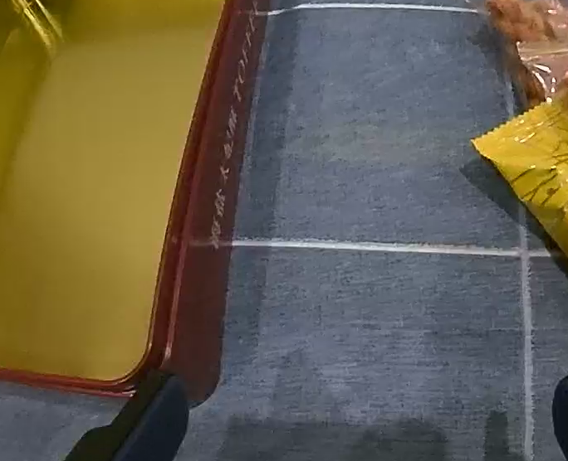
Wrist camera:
Question: farther from camera: the surface at (424, 50) or the surface at (244, 412)?
Answer: The surface at (424, 50)

Question: Under 0.1 m from the camera, the surface at (372, 44)? (yes/no)
Answer: No

Question: Where along the depth axis is the surface at (497, 94), counting from the camera? Report lengths in meters.
Answer: Approx. 0.200 m

Question: In this picture, how far from the camera is the surface at (44, 21)? Report lengths in meters.
Answer: Approx. 0.277 m

Question: Along the viewing direction, how far away is the surface at (261, 118)? Report lengths in meters.
Answer: Approx. 0.216 m

Question: Please determine how far apart the surface at (424, 50) and the surface at (261, 118) are. Report lengths in meters.
Answer: Approx. 0.080 m

